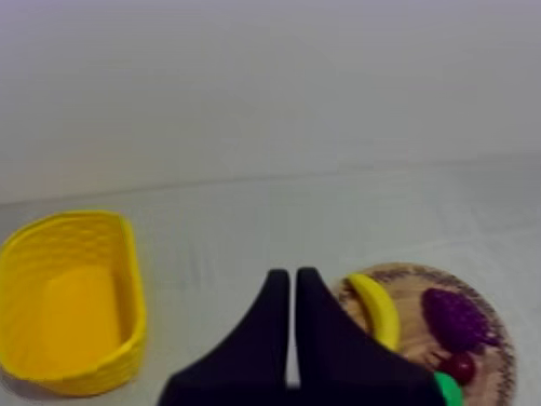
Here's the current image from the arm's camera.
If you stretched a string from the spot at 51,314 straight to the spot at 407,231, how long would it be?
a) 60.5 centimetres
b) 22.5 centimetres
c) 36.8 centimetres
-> a
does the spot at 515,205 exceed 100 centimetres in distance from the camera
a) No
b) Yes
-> a
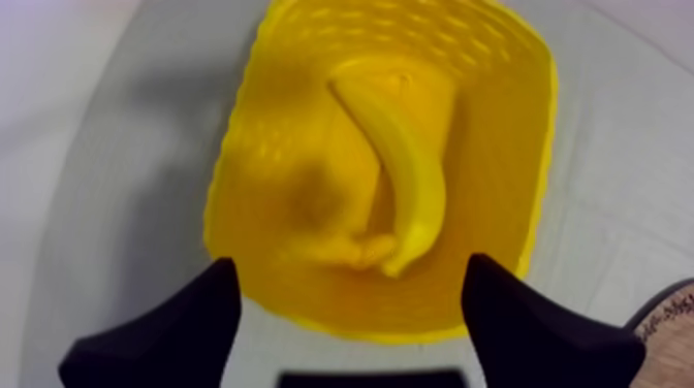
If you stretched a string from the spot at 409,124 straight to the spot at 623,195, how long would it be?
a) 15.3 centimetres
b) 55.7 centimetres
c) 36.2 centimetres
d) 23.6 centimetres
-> d
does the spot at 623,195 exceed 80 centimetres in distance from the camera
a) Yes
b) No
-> b
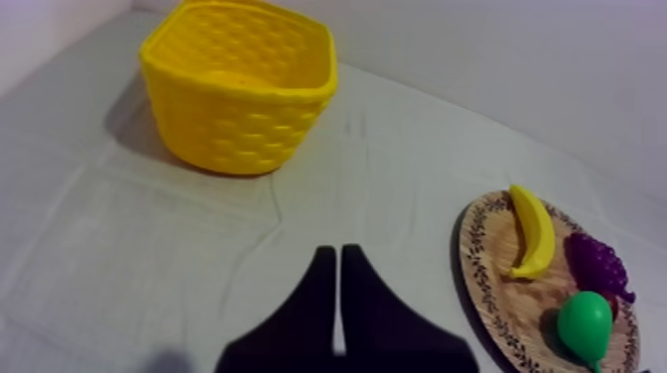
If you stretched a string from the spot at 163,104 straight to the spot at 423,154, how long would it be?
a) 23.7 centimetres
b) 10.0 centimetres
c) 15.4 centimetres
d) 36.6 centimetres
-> d
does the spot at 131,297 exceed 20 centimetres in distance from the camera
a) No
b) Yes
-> b
